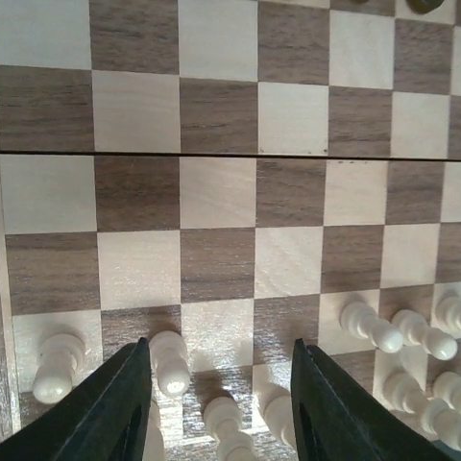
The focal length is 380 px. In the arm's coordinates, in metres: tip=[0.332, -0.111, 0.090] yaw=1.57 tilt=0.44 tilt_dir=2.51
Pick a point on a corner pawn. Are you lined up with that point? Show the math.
Corner pawn: pixel (61, 351)
Where the gripper would land: (185, 303)
Gap right in the image: about -0.045 m
Gap up in the image: about -0.011 m
Image right, in the arm's axes = (cos(yaw), sin(yaw)) = (cos(1.57), sin(1.57)) = (0.001, 1.000)
Image up, in the arm's axes = (-sin(yaw), cos(yaw)) = (-1.000, 0.001)
Move = gap right * image right + gap up * image up = -0.045 * (0.001, 1.000) + (-0.011) * (-1.000, 0.001) = (0.011, -0.045) m
Goal = tip + move = (0.332, -0.111) + (0.011, -0.045) = (0.343, -0.156) m
Length of the move = sqrt(0.011^2 + (-0.045)^2) = 0.046 m
Lined up (within 0.02 m)? 0.046 >= 0.02, so no
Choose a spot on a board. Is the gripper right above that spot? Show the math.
Board: pixel (241, 254)
Where the gripper would land: (185, 303)
Gap right in the image: about 0.023 m
Gap up in the image: about 0.019 m
Image right, in the arm's axes = (cos(yaw), sin(yaw)) = (cos(1.57), sin(1.57)) = (0.001, 1.000)
Image up, in the arm's axes = (-sin(yaw), cos(yaw)) = (-1.000, 0.001)
Move = gap right * image right + gap up * image up = 0.023 * (0.001, 1.000) + 0.019 * (-1.000, 0.001) = (-0.019, 0.023) m
Goal = tip + move = (0.332, -0.111) + (-0.019, 0.023) = (0.313, -0.088) m
Length of the move = sqrt((-0.019)^2 + 0.023^2) = 0.030 m
Lined up (within 0.02 m)? 0.030 >= 0.02, so no
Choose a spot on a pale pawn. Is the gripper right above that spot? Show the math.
Pale pawn: pixel (442, 422)
Where the gripper would land: (185, 303)
Gap right in the image: about 0.100 m
Gap up in the image: about -0.048 m
Image right, in the arm's axes = (cos(yaw), sin(yaw)) = (cos(1.57), sin(1.57)) = (0.001, 1.000)
Image up, in the arm's axes = (-sin(yaw), cos(yaw)) = (-1.000, 0.001)
Move = gap right * image right + gap up * image up = 0.100 * (0.001, 1.000) + (-0.048) * (-1.000, 0.001) = (0.048, 0.100) m
Goal = tip + move = (0.332, -0.111) + (0.048, 0.100) = (0.380, -0.011) m
Length of the move = sqrt(0.048^2 + 0.100^2) = 0.111 m
Lined up (within 0.02 m)? 0.111 >= 0.02, so no
